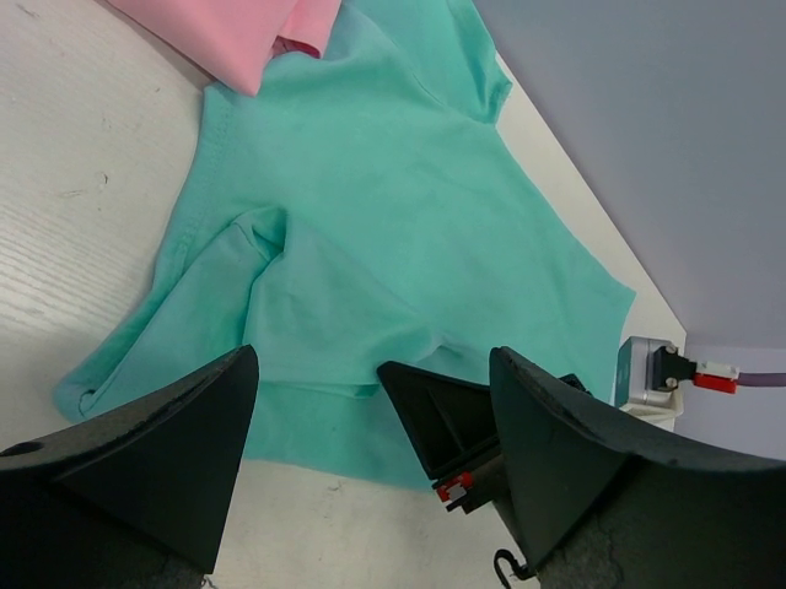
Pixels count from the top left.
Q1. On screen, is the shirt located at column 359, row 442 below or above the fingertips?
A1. Below.

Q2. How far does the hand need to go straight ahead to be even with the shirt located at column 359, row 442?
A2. 2.1 inches.

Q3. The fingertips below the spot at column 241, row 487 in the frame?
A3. No.

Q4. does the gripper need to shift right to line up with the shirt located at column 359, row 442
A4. No.

